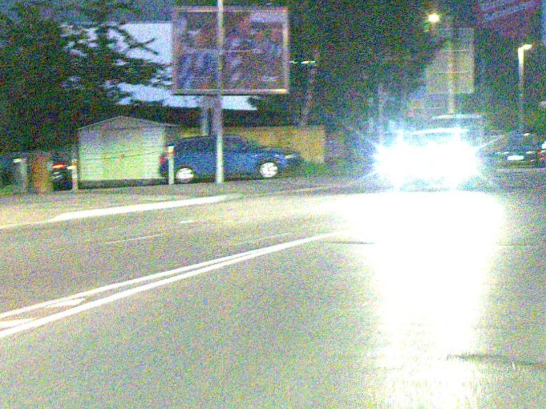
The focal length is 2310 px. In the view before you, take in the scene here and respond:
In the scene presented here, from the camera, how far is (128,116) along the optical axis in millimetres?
73903

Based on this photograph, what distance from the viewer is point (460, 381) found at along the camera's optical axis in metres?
13.4

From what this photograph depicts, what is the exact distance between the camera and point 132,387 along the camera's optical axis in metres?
12.8

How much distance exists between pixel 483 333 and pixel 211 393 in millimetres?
3861

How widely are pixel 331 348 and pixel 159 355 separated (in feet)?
4.16

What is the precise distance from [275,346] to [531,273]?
24.8 feet

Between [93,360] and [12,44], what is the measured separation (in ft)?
203

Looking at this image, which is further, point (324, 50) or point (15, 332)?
point (324, 50)

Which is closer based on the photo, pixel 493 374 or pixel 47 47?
pixel 493 374

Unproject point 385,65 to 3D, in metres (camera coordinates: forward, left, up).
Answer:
(78.04, -3.78, 4.67)

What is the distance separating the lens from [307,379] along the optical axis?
13324 millimetres

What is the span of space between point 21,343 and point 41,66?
195ft

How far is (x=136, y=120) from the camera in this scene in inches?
2907

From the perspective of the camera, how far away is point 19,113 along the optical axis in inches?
3016

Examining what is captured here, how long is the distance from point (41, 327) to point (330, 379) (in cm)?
347

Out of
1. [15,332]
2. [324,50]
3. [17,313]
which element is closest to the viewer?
[15,332]

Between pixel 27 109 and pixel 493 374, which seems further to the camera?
pixel 27 109

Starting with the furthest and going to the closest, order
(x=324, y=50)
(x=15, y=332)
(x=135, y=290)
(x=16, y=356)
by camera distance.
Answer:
(x=324, y=50) → (x=135, y=290) → (x=15, y=332) → (x=16, y=356)

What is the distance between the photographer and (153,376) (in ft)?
43.8

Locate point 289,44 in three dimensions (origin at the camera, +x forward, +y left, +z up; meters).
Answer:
(73.77, -0.52, 5.10)

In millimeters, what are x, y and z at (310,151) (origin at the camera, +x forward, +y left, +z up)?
(71233, -1155, 1617)

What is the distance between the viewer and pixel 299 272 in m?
22.3

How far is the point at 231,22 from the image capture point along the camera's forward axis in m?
73.9
